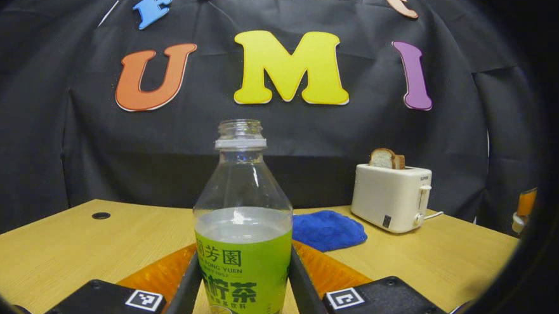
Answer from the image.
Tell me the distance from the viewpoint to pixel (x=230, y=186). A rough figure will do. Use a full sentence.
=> The distance from the camera to pixel (x=230, y=186) is 9 cm.
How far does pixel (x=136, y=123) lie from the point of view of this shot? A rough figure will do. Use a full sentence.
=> The camera sees pixel (x=136, y=123) at a depth of 45 cm.
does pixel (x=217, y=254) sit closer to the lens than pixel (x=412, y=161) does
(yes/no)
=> yes
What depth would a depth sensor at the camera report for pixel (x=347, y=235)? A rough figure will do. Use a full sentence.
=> Looking through the camera, pixel (x=347, y=235) is about 34 cm away.
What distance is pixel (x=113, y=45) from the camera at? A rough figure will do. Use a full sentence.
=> In this image, the depth of pixel (x=113, y=45) is roughly 45 cm.
